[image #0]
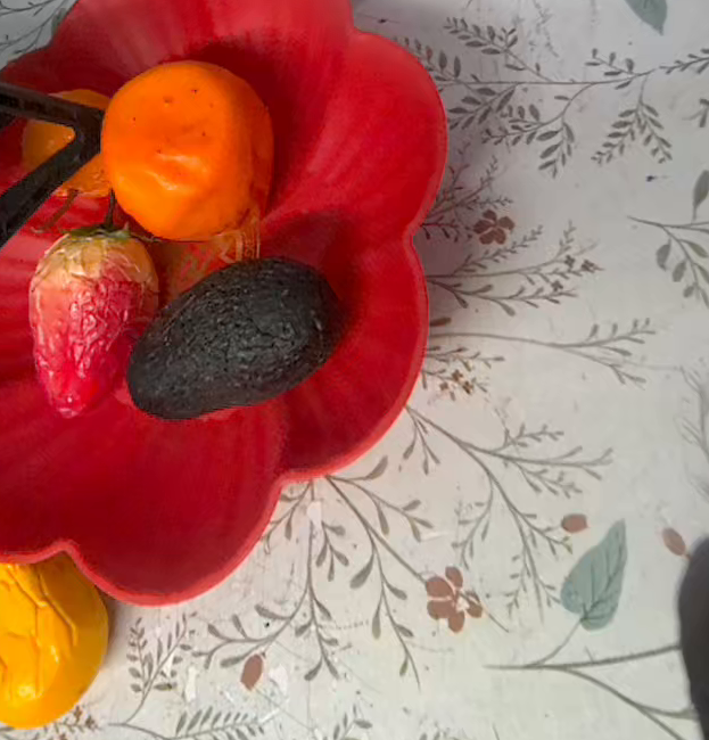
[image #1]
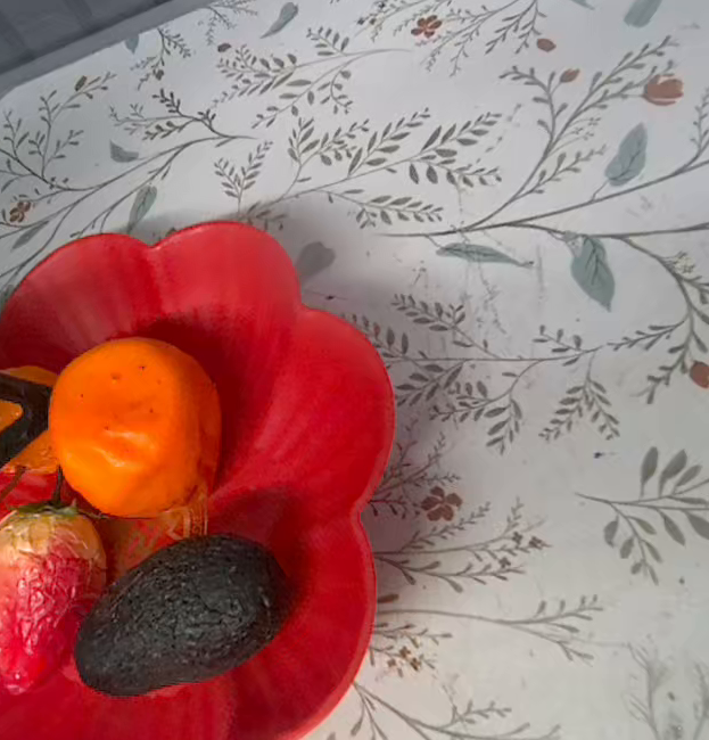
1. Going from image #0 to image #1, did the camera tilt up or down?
Up
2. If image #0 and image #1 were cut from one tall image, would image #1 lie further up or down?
Up
